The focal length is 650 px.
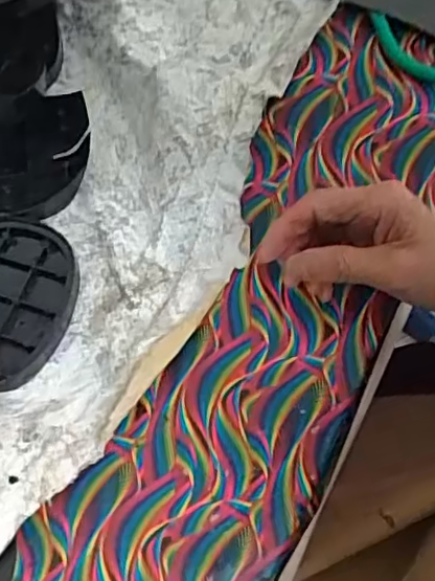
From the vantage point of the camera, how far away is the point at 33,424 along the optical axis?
0.392 meters

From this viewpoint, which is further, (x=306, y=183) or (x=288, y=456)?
(x=306, y=183)

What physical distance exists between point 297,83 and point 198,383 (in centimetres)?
24.2

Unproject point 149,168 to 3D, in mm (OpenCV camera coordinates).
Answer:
(-49, -86, 460)

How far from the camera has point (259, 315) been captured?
42.6 cm

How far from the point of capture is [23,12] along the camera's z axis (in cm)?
46.5

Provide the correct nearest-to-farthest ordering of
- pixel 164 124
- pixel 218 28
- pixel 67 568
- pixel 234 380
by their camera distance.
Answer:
pixel 67 568 → pixel 234 380 → pixel 164 124 → pixel 218 28

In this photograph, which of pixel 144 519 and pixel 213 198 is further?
pixel 213 198

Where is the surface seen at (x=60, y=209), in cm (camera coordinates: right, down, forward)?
(-10.9, -5.6, 44.9)

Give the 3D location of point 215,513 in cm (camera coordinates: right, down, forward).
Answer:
(-0.1, 13.3, 38.2)

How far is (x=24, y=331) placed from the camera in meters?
0.415

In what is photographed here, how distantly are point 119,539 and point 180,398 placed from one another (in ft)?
0.303

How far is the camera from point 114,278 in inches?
16.96

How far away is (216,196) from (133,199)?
6.0 cm

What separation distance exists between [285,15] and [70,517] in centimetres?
40.8

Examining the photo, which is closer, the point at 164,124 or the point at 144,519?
the point at 144,519

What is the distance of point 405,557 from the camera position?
0.454m

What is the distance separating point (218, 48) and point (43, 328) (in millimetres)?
257

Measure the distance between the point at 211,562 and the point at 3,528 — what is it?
4.77 inches

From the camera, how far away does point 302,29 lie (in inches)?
20.32

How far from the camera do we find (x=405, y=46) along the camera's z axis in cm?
52.0

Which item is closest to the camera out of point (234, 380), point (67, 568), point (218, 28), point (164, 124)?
point (67, 568)

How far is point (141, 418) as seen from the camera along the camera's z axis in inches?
15.81
